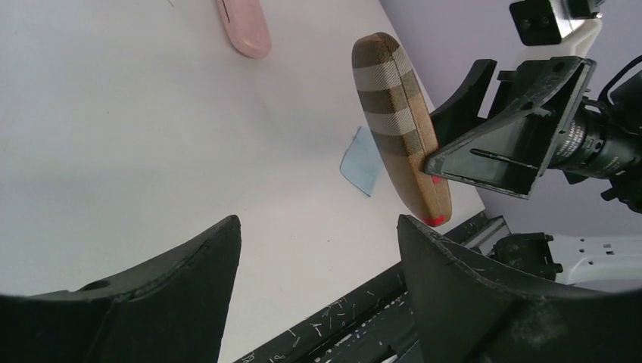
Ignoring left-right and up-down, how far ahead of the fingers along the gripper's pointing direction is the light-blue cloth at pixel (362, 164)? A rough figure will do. 11 inches
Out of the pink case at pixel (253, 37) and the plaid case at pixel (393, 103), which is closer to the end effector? the plaid case
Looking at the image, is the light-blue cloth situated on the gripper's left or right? right
